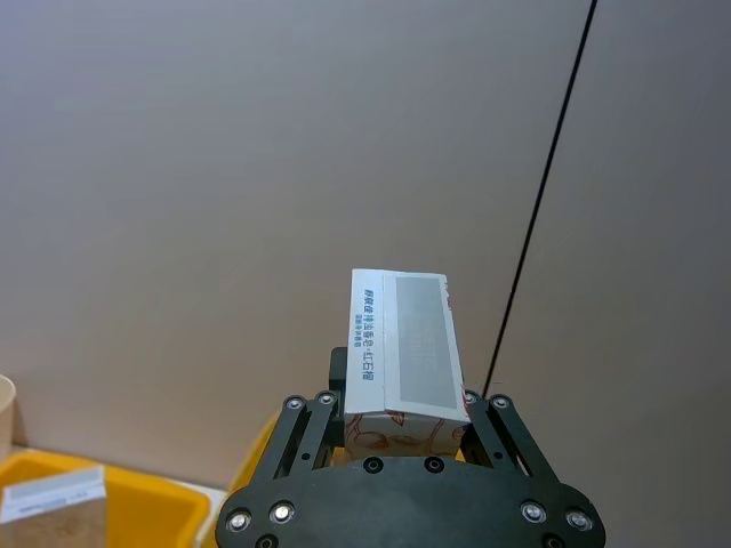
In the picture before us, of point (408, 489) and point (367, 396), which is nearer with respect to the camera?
point (408, 489)

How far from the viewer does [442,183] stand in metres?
0.366

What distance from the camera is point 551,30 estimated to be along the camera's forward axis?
0.327 meters

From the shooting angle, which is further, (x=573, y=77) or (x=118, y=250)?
(x=118, y=250)

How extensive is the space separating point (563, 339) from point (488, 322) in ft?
0.221

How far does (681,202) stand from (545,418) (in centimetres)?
21.8

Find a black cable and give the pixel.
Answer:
[533,217]

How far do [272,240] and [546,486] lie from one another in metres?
0.320

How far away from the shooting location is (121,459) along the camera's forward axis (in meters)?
0.478

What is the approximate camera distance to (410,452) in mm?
145

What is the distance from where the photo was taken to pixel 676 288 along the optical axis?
14.50 inches

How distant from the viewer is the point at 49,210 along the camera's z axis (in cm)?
40.5

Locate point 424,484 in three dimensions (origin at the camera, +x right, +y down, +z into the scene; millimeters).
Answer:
(14, 54, 114)

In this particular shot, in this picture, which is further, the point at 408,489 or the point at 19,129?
the point at 19,129

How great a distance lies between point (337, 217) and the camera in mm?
383

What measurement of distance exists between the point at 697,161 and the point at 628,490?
1.007 feet

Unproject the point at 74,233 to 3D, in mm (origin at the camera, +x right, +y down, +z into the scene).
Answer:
(-270, -37, 409)

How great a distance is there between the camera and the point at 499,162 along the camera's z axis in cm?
35.7
